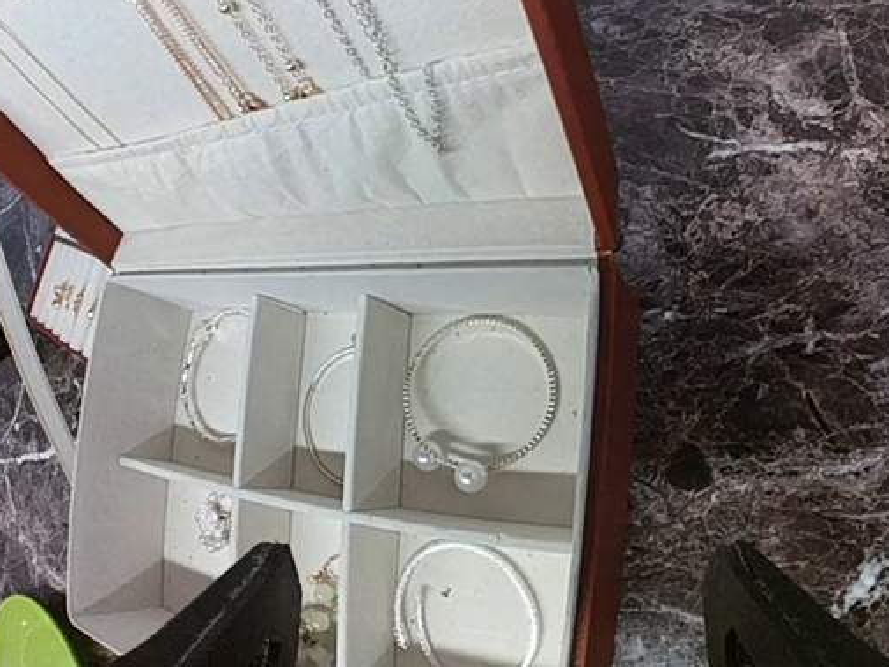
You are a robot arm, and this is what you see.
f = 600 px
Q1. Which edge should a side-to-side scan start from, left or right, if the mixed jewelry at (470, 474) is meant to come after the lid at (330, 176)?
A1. Left.

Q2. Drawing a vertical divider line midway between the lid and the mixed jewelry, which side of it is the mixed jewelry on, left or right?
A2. Right.

